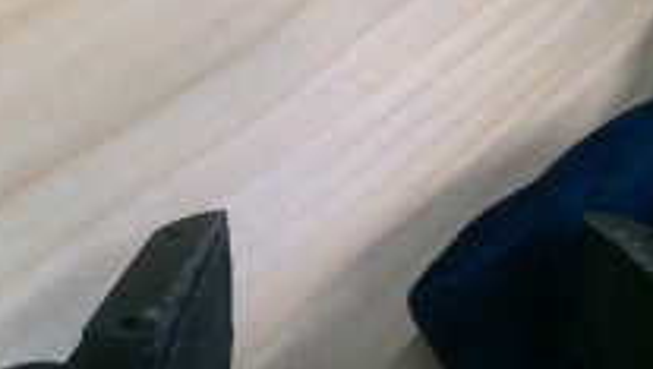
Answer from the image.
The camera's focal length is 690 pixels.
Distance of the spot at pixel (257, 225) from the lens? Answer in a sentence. The camera sees the spot at pixel (257, 225) at a depth of 13.8 centimetres.
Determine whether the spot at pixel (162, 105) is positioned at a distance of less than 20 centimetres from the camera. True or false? true
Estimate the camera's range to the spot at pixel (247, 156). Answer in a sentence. The spot at pixel (247, 156) is at a depth of 14.5 centimetres.
